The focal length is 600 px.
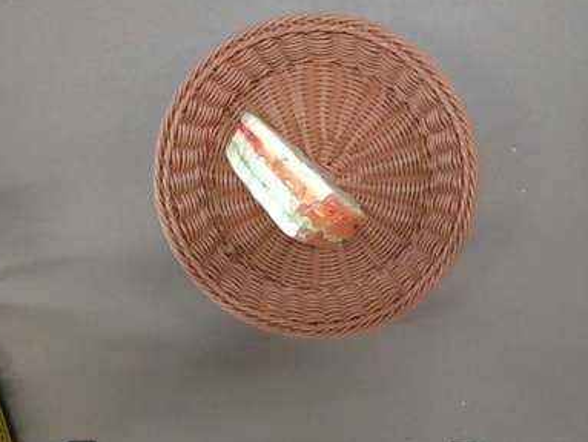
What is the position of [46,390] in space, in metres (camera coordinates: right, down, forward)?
(-0.270, 0.186, 0.652)

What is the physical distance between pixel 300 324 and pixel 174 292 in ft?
0.478

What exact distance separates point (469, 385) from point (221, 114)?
15.09 inches

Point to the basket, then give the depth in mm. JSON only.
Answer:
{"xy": [220, 246], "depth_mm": 593}

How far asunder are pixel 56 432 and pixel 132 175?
0.304 metres

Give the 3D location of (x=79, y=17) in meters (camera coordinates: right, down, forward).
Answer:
(-0.201, -0.191, 0.583)

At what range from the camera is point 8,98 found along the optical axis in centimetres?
60.0

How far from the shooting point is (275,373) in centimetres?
63.5

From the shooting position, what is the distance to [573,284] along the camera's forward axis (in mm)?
602

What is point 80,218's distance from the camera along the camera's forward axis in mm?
616

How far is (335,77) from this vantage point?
56.9 cm

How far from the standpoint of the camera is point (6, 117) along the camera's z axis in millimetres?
603

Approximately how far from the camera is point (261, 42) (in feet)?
1.739

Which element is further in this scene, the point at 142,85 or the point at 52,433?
the point at 52,433

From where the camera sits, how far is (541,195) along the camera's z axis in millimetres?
588

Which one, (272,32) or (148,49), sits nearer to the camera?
(272,32)

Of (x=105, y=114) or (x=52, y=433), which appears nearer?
(x=105, y=114)

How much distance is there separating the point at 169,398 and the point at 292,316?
18.4 cm

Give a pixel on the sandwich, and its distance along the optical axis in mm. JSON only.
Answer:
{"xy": [292, 180], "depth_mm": 492}
